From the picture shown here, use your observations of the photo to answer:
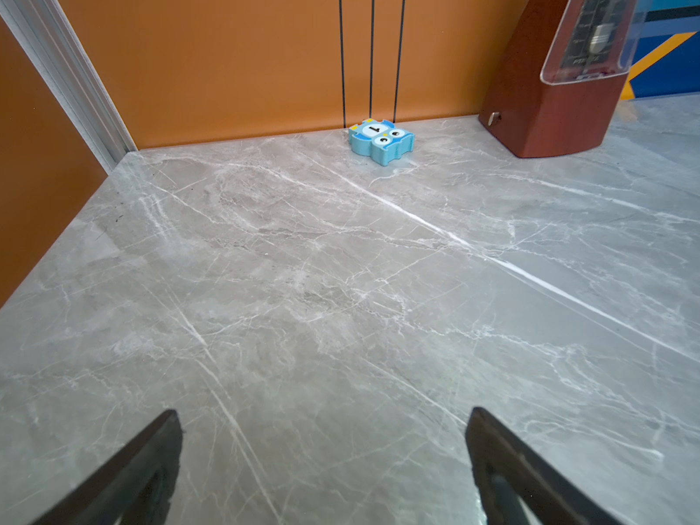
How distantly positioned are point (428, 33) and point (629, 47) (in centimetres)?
19.3

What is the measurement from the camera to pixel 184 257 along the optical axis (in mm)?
250

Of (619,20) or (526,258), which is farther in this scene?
(619,20)

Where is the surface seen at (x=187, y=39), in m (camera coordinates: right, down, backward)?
(-0.199, -0.255, -0.337)

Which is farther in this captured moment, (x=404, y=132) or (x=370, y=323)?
(x=404, y=132)

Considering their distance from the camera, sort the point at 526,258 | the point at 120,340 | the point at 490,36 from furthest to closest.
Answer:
1. the point at 490,36
2. the point at 526,258
3. the point at 120,340

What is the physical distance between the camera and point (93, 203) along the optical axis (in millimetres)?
307

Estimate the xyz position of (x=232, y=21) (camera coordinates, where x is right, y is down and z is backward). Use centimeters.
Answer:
(-14.0, -26.6, -33.2)

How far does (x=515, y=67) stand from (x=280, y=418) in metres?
0.379

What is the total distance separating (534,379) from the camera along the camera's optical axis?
180 millimetres

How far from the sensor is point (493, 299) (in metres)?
0.217

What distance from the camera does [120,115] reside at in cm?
38.8

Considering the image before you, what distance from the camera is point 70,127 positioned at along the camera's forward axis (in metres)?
0.341

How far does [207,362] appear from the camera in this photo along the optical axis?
0.188 metres

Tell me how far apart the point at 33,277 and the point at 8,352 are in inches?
3.01

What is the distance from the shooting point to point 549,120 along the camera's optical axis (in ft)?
0.993

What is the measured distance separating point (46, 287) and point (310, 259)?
0.753ft

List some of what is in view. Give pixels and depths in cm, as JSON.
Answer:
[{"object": "brown pyramid metronome", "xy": [551, 91], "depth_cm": 28.7}, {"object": "blue owl block", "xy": [379, 139], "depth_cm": 33.1}]
